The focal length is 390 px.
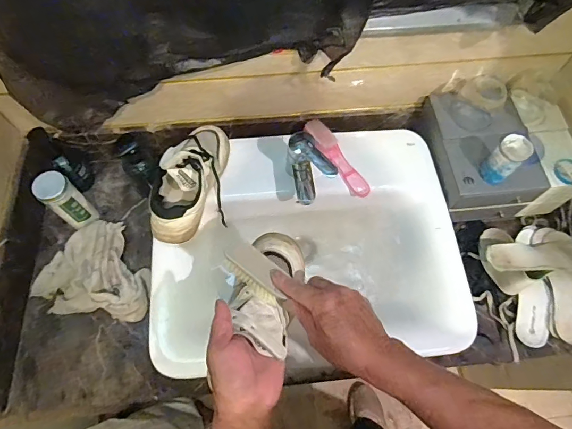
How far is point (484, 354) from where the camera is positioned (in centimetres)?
73.2

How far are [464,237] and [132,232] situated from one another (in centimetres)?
69.7

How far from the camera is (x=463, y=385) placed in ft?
1.341

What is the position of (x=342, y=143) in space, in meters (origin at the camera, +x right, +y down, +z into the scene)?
(0.115, -0.145, 0.800)

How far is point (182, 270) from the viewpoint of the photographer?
702 millimetres

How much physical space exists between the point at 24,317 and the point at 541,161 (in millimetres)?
1027

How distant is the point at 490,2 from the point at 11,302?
37.92 inches

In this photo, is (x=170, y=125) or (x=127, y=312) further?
(x=170, y=125)

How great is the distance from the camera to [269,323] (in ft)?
1.645

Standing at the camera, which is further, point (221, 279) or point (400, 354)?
point (221, 279)

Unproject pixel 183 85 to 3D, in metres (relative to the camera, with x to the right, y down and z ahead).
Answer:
(-0.204, -0.256, 0.779)

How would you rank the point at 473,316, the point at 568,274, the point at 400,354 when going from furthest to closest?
the point at 568,274
the point at 473,316
the point at 400,354

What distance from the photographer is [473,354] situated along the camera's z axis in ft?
2.398

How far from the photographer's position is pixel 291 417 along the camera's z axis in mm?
1315

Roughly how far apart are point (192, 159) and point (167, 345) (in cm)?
32.0

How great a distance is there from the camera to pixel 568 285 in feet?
2.437

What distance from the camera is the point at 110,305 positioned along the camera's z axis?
69.8 centimetres

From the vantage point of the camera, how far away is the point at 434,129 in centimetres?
77.7

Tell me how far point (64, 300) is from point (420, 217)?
687 millimetres

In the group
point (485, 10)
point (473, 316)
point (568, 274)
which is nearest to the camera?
point (485, 10)

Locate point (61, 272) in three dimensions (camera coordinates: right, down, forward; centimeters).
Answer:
(-43.4, 11.3, 75.9)

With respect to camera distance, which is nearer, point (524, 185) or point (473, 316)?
point (473, 316)

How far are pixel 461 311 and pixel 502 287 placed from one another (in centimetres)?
13.3
